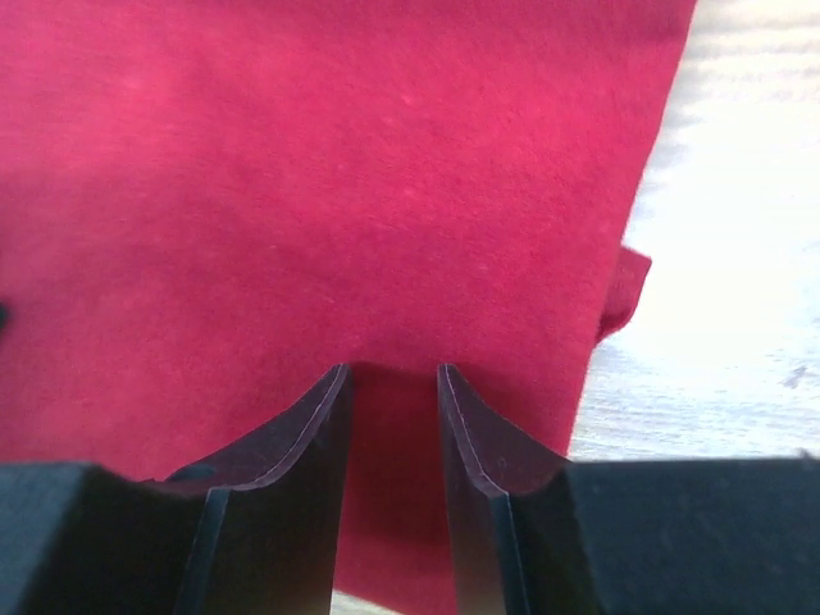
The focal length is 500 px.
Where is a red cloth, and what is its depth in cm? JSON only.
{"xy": [258, 195], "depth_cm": 15.9}
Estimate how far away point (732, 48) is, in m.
0.152
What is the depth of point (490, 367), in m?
0.148
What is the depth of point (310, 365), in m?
0.156
